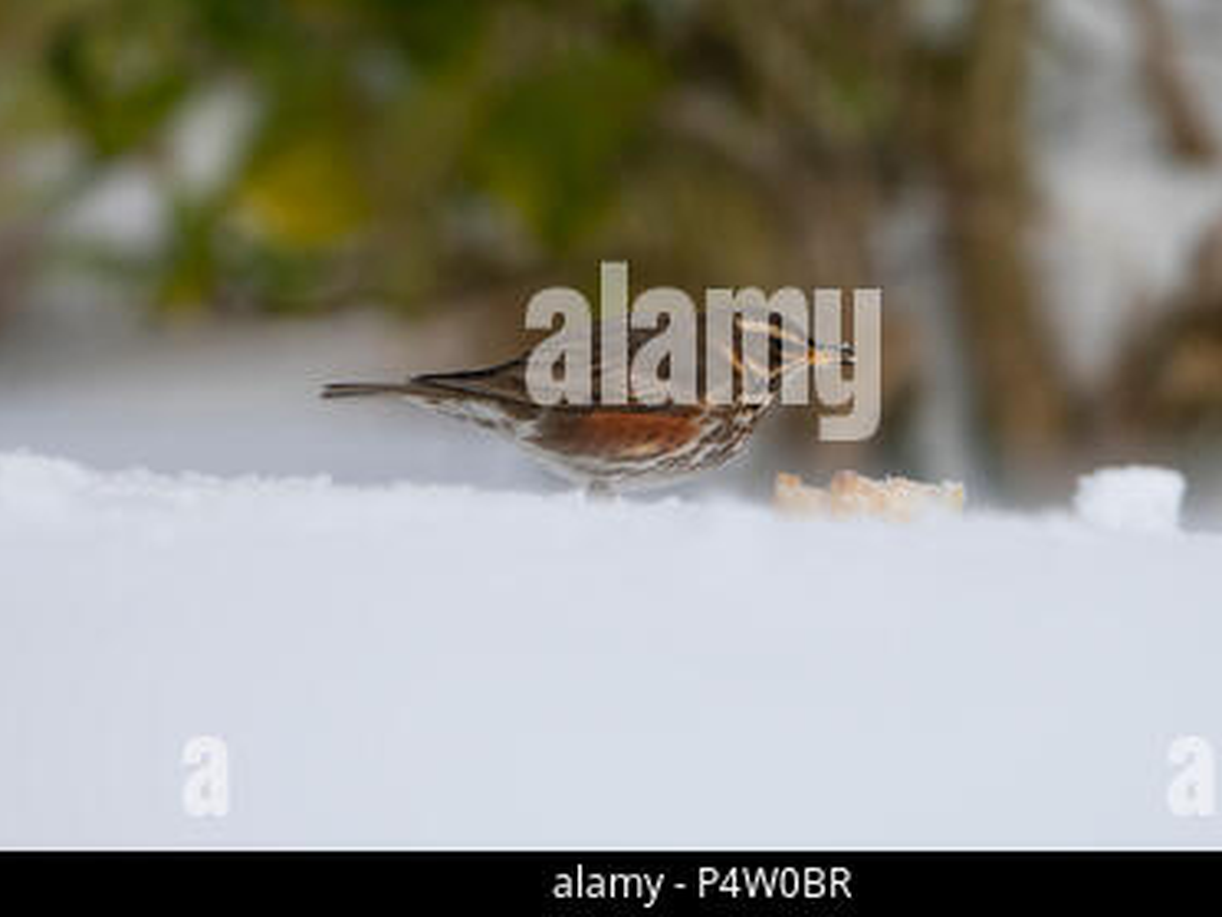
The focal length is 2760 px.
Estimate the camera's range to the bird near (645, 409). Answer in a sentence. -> It's 42.3 inches away.
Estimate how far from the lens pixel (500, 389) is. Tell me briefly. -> Depth: 41.2 inches.
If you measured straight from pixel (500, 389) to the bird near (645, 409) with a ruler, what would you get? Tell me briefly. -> Best guess: 2.4 inches.
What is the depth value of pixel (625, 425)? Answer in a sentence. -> Its depth is about 42.2 inches.
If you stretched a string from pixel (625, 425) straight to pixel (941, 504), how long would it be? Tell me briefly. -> Just about 5.0 inches.
